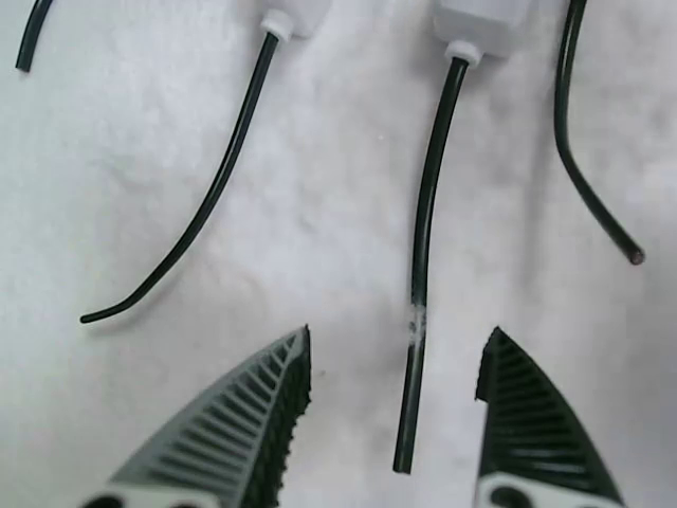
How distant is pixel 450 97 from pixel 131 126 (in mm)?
112

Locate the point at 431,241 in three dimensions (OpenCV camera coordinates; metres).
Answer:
(0.032, -0.002, 0.149)

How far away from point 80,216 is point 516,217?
150mm

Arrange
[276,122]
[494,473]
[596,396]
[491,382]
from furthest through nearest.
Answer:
1. [276,122]
2. [596,396]
3. [491,382]
4. [494,473]

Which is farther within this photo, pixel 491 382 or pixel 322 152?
pixel 322 152

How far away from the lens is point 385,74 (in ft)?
0.51

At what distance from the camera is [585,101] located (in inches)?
5.56

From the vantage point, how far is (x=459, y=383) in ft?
0.47

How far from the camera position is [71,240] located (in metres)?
0.18

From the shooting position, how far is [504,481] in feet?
0.28

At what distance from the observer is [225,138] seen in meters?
0.17

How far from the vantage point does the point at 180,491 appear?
7.7 centimetres

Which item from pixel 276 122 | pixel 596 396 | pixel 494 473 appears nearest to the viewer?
pixel 494 473

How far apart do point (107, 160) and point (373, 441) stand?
0.441 feet

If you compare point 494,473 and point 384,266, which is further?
point 384,266

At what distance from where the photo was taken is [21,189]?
0.18 metres

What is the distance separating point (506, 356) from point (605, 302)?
39 mm

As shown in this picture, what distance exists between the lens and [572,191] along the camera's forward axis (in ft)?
0.46

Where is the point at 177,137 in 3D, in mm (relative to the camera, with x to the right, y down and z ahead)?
(-53, -39, 170)

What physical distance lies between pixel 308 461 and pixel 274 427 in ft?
0.23

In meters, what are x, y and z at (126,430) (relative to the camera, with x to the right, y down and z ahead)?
(-0.070, 0.063, 0.168)

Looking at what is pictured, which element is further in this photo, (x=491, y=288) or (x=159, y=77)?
(x=159, y=77)
